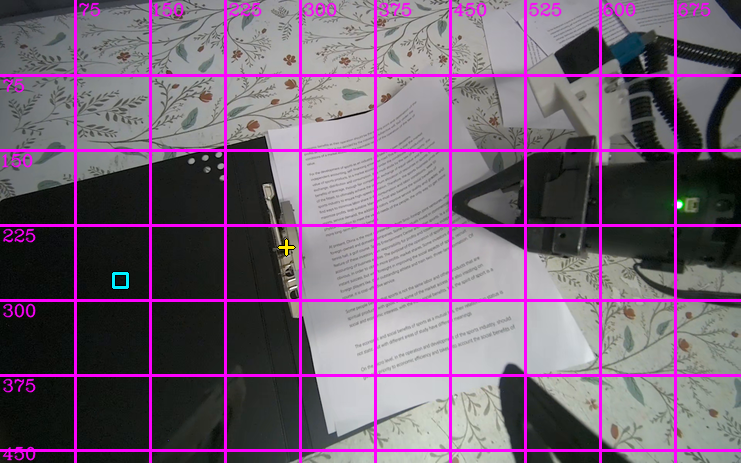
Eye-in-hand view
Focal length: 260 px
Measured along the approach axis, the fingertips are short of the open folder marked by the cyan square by 5.8 inches.
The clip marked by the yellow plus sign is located 7.7 inches from the end effector's fingertips.
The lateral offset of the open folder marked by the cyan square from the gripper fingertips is 9.5 inches to the left.
